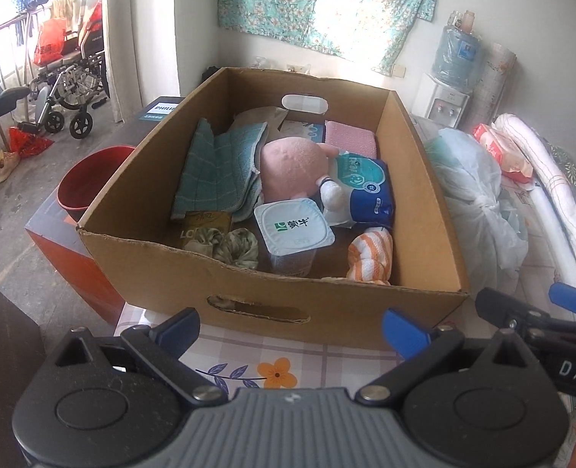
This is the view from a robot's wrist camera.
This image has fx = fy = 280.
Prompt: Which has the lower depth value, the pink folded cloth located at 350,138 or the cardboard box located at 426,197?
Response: the cardboard box

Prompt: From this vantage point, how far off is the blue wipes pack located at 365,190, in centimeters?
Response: Roughly 32.6 cm.

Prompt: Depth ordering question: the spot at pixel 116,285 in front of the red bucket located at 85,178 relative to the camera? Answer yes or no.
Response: yes

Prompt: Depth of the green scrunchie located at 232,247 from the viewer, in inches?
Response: It's 10.6 in away.

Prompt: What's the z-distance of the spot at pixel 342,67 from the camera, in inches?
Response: About 65.4 in.

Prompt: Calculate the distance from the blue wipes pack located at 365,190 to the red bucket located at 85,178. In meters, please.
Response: The distance is about 0.434 m.

